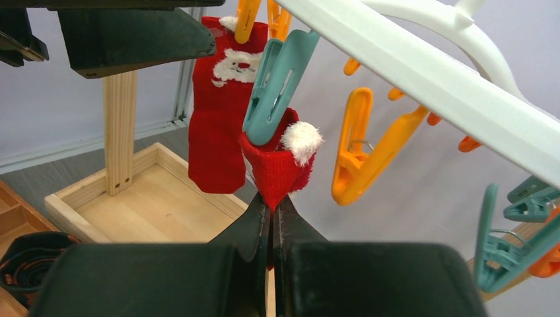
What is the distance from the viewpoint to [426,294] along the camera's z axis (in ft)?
0.100

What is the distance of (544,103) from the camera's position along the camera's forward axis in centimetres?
36.1

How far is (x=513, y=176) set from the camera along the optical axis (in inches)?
15.82

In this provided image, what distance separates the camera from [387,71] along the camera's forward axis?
0.328 feet

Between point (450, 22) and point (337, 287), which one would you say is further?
point (450, 22)

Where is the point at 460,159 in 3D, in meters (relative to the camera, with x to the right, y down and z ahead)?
(0.285, -0.004, 0.439)

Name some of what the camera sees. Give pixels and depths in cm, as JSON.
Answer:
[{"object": "sock", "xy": [277, 168], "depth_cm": 11.3}, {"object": "teal clip", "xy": [274, 86], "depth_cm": 13.4}, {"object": "orange clip", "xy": [245, 16], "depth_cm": 25.5}]

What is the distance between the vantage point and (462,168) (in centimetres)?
44.1

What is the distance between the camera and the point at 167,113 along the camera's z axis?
0.823 meters

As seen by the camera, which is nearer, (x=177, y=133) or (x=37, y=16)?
(x=37, y=16)

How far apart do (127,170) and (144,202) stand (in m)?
0.070

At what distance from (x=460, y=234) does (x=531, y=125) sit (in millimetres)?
460

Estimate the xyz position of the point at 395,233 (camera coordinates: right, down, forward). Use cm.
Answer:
(22.8, 13.7, 54.4)

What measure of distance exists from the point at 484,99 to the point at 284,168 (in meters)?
0.072

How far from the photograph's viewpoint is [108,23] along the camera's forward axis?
148mm

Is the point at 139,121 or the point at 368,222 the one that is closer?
the point at 368,222

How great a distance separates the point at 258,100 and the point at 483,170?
430 millimetres

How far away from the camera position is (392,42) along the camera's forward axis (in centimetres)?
9.6
